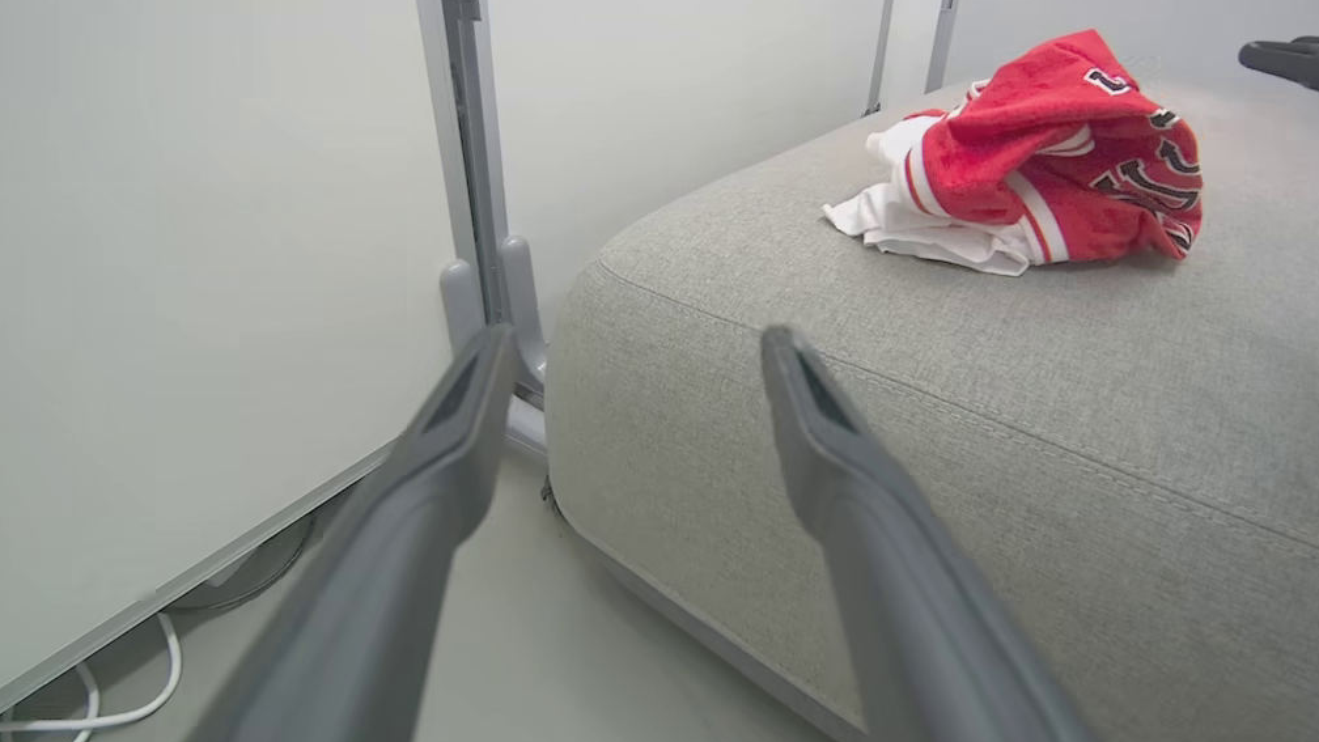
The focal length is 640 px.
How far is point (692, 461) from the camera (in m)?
0.39
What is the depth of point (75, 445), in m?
0.43
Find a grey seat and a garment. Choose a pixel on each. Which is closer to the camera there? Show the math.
Grey seat: pixel (1190, 433), depth ≈ 26.3 cm
Garment: pixel (1044, 176), depth ≈ 35.5 cm
Depths: 26.3 < 35.5
Closer: grey seat
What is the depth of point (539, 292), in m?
0.79
